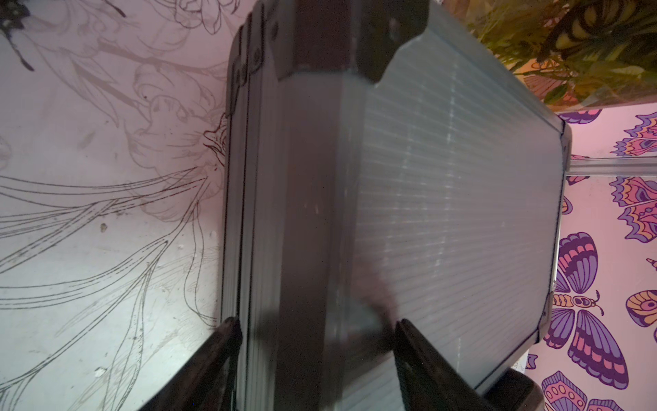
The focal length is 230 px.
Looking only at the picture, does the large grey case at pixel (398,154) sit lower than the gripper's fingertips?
No.
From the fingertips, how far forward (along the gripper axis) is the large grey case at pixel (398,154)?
18 millimetres from the fingertips.
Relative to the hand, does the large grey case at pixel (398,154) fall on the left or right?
Right, I think.
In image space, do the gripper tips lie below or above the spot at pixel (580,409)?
In the picture, the gripper tips are above the spot at pixel (580,409).
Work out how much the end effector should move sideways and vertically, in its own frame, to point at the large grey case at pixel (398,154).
It's 28 millimetres right and 65 millimetres up in the gripper's frame.
